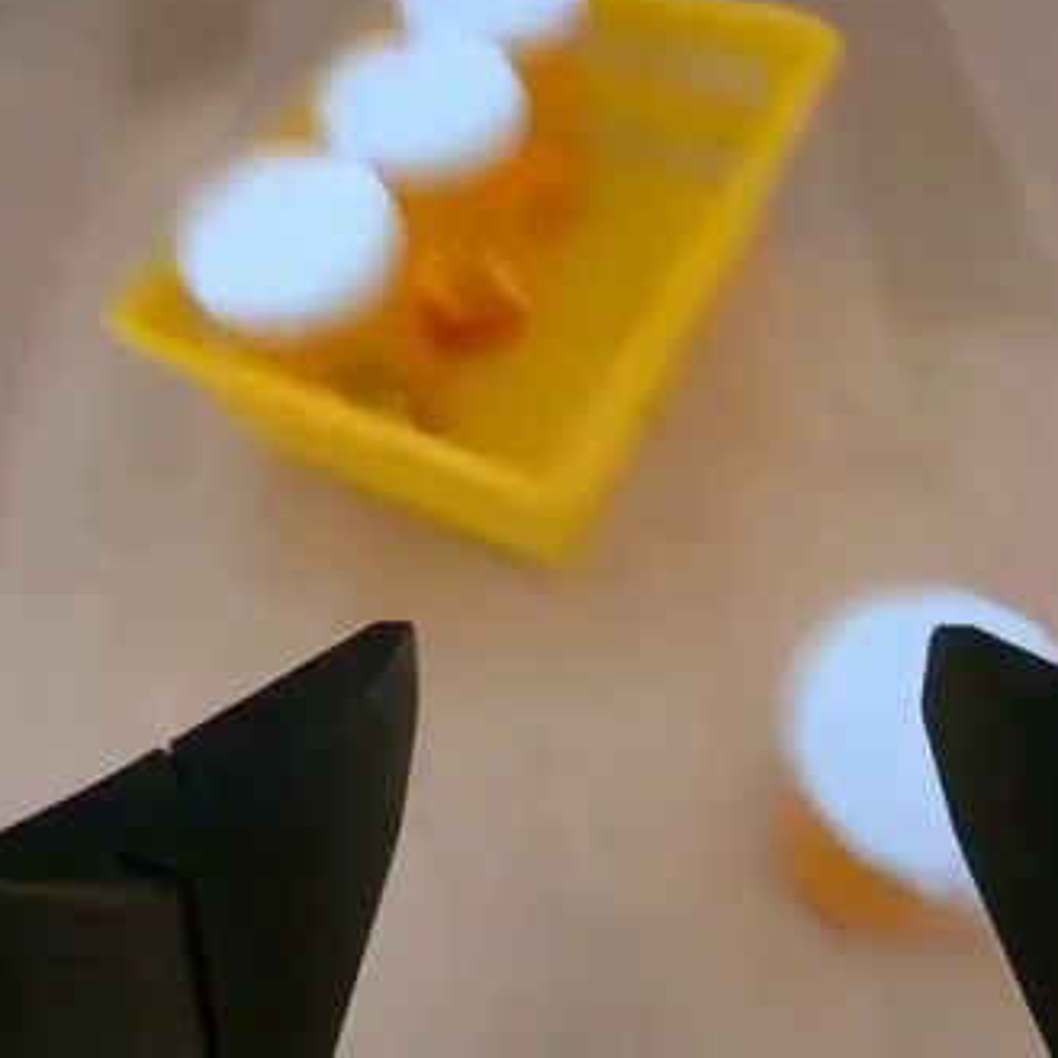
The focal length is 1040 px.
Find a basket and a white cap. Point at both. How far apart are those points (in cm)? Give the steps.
Basket: at (712, 62), depth ≈ 26.5 cm
White cap: at (291, 233), depth ≈ 19.9 cm
Gap across the image ≈ 10.9 cm
Depth gap = 26.5 - 19.9 = 6.6 cm
Distance = sqrt(gap across the image^2 + depth gap^2) = sqrt(10.9^2 + 6.6^2) = 12.7 cm
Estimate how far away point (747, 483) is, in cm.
24.9
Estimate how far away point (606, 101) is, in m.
0.284
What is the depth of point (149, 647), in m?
0.236
